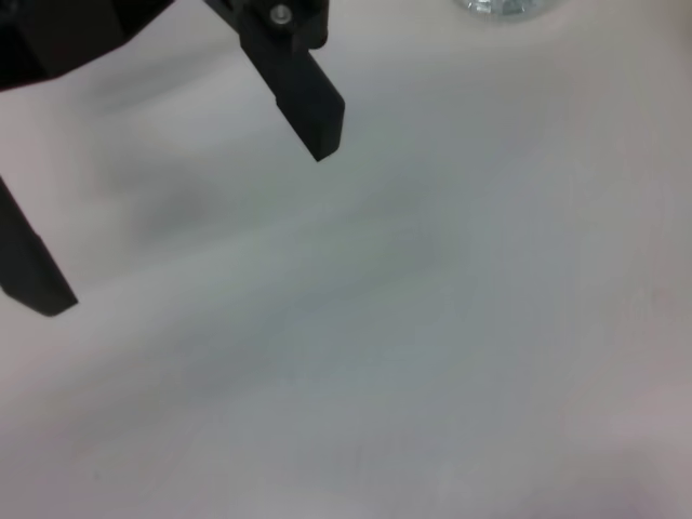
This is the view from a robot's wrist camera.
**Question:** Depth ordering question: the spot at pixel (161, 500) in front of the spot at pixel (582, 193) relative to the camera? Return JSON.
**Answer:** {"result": true}

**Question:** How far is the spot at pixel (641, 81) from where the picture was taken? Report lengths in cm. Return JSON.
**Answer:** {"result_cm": 25.1}

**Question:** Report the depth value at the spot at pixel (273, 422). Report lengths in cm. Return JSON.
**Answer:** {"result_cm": 20.1}

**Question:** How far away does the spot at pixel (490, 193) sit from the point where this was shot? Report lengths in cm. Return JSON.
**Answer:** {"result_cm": 23.1}

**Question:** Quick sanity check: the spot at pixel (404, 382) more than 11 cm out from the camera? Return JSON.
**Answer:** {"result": true}

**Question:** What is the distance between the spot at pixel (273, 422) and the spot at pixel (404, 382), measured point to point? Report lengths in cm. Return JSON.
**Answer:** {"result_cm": 4.2}

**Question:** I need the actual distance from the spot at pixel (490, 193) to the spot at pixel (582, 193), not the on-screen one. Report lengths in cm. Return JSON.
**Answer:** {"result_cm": 3.1}

